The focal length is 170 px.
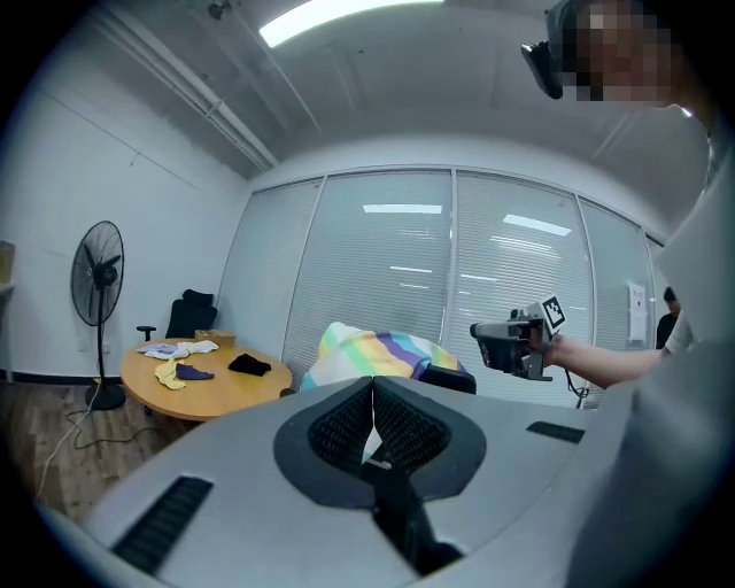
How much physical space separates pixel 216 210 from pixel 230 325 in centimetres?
129.6

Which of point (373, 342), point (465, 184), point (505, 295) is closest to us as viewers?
point (373, 342)

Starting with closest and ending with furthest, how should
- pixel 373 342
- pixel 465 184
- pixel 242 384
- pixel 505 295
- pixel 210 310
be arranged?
pixel 373 342, pixel 242 384, pixel 505 295, pixel 465 184, pixel 210 310

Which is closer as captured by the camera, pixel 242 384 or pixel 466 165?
pixel 242 384

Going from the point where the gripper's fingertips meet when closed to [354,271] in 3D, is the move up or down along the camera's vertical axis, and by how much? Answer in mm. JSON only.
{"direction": "up", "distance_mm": 196}

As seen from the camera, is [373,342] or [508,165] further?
[508,165]

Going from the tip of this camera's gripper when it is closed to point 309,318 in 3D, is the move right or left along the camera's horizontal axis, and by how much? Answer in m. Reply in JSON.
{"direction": "left", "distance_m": 0.422}

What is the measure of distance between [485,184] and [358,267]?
110.9 centimetres

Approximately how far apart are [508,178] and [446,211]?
62.1cm

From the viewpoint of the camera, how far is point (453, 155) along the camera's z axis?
109.4cm

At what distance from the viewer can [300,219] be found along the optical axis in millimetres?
1373

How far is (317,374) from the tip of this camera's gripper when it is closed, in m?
0.149

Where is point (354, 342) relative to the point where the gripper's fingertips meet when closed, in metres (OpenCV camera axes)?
(-0.028, 0.015, 0.123)

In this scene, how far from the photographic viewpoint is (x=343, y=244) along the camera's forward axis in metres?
1.208

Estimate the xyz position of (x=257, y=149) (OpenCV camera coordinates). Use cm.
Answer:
(-122.0, -158.2, 139.1)

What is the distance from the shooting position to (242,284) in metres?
1.441

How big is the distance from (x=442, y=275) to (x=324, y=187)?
1233 mm

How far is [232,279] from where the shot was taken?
4.932ft

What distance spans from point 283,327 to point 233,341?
1.441 ft

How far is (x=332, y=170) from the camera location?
1380mm

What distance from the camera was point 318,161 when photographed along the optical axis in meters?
1.464

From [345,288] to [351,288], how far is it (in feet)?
0.160

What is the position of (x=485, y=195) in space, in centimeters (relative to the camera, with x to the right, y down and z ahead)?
(81.6, -68.1, 98.5)

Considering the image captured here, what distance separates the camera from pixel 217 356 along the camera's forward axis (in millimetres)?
853

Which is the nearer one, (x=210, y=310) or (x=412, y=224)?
(x=412, y=224)

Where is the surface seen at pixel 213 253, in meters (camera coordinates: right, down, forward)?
(-1.704, -0.437, 1.503)

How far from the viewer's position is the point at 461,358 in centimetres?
88.6
